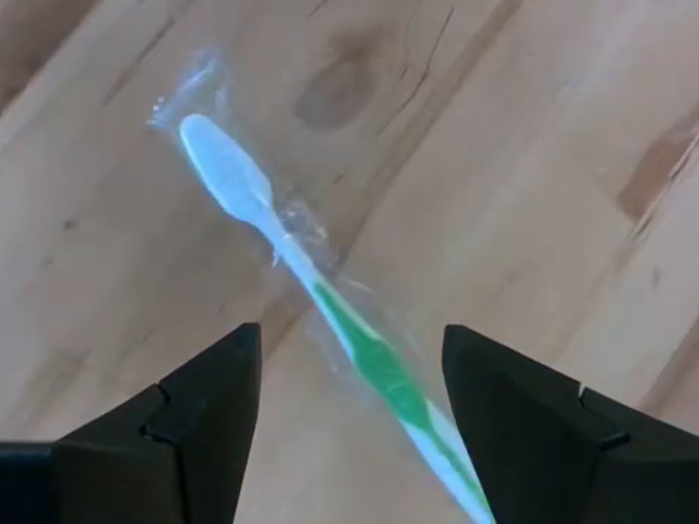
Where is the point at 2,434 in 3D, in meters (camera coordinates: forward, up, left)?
(0.120, -0.047, 0.095)

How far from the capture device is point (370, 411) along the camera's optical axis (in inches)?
6.01

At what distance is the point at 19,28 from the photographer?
118 mm

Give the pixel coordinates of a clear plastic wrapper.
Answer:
(195,108)

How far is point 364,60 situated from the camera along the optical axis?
0.486 feet

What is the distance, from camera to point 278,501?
14.4 cm

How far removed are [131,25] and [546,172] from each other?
14.0 cm

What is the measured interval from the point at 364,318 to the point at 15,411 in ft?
0.340

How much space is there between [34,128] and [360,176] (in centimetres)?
9.4

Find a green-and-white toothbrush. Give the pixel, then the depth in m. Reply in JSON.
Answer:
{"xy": [326, 312], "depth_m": 0.147}

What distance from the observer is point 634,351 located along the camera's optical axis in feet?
0.605

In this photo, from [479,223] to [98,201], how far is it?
0.391 ft

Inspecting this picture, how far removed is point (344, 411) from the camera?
150mm

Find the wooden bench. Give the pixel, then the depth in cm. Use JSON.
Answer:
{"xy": [15, 219], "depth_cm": 11.9}

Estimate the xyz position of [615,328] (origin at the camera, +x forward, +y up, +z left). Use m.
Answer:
(0.181, -0.024, -0.097)

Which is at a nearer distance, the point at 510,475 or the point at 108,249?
the point at 510,475

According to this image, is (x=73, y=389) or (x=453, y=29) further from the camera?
(x=453, y=29)

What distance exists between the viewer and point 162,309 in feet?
0.433

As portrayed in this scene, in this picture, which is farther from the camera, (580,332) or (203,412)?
(580,332)

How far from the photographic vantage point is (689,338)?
0.193 m
